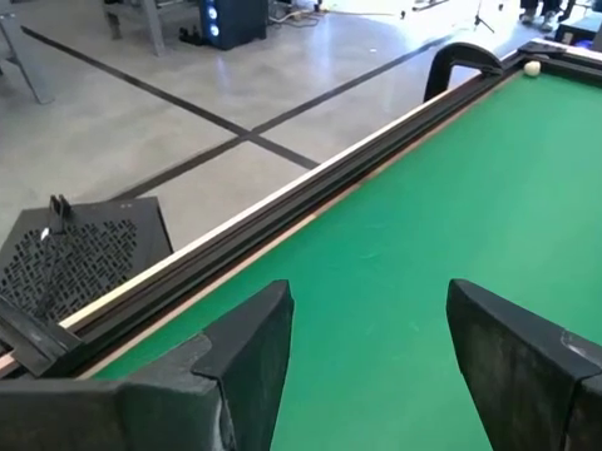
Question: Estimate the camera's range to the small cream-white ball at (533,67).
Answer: The camera is 57.0 cm from the small cream-white ball at (533,67).

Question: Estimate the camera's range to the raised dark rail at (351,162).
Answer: The camera is 37.3 cm from the raised dark rail at (351,162).

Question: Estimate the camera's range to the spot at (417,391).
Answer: The camera is 22.2 cm from the spot at (417,391).

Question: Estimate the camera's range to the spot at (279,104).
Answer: The camera is 228.1 cm from the spot at (279,104).

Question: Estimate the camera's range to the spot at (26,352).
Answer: The camera is 21.2 cm from the spot at (26,352).

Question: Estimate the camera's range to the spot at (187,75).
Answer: The camera is 257.7 cm from the spot at (187,75).

